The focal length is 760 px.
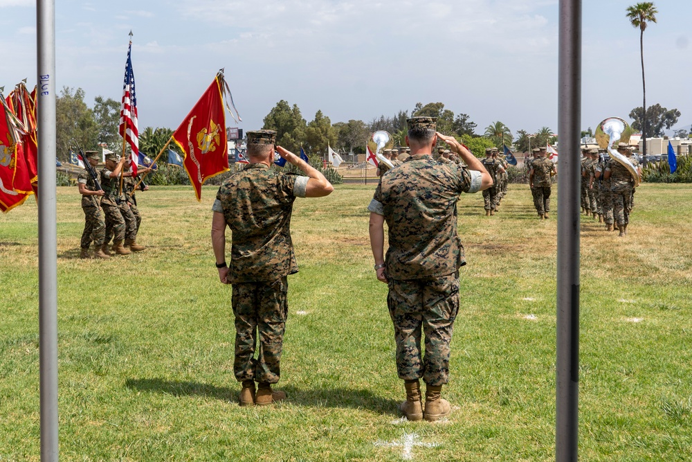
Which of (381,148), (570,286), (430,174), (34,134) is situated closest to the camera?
(570,286)

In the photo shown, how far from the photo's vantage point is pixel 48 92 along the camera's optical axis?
269 centimetres

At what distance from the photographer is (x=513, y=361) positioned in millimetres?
6707

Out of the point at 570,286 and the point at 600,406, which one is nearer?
the point at 570,286

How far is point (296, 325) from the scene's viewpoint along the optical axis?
834 centimetres

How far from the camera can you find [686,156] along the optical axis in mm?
46875

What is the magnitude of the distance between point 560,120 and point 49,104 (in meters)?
1.75

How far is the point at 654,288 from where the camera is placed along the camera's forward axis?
34.0 feet

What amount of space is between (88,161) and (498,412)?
35.0 ft

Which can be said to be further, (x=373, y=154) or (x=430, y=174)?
(x=373, y=154)

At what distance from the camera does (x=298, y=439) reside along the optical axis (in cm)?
493

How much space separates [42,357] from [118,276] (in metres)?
9.58

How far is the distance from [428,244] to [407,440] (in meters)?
1.30

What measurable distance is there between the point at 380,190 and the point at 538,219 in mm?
17354

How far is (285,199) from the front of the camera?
18.2 feet

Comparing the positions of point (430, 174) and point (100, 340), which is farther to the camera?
point (100, 340)

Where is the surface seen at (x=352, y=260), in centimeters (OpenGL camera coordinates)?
(12, -53, -1356)

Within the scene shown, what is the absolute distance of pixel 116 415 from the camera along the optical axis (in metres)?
5.44

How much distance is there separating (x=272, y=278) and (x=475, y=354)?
2.39 metres

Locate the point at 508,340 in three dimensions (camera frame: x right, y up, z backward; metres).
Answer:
(1.60, -1.07, -7.50)

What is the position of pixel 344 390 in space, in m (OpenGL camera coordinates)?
(-0.01, -1.24, -5.97)

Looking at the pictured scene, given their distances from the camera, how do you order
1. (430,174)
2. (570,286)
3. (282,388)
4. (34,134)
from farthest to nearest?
(34,134)
(282,388)
(430,174)
(570,286)

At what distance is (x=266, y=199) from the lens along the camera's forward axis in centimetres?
548
